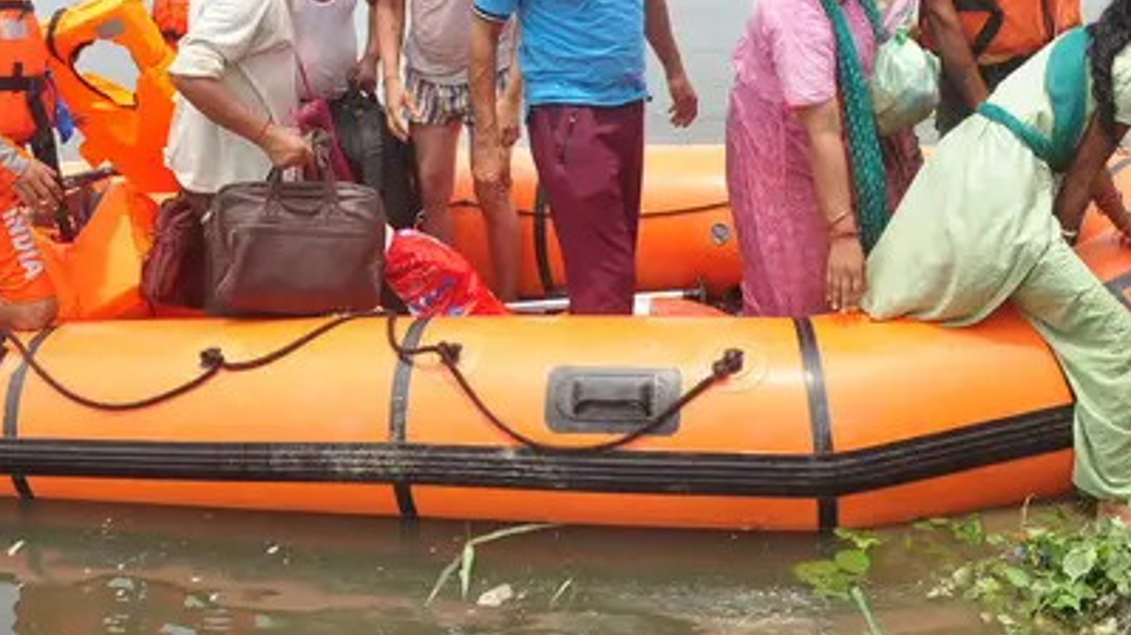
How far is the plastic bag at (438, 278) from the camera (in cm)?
389.1
